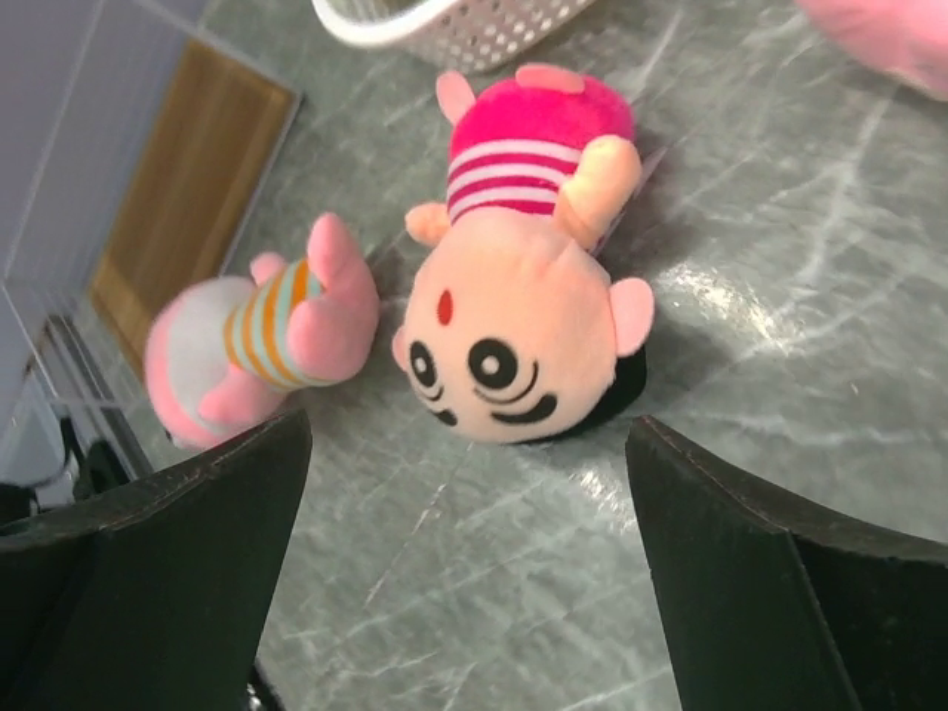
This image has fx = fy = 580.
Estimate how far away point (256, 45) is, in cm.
49.6
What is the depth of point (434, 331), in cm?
24.4
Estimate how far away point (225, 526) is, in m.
0.103
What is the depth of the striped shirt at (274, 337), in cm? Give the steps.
True span ≈ 6.6 cm
Edges: (271, 279), (277, 389)
Span in the image = sqrt((277 - 271)^2 + (389 - 279)^2) = 110 px
Depth = focal length * true span / span in the image = 580 * 6.6 / 110 = 34.8 cm
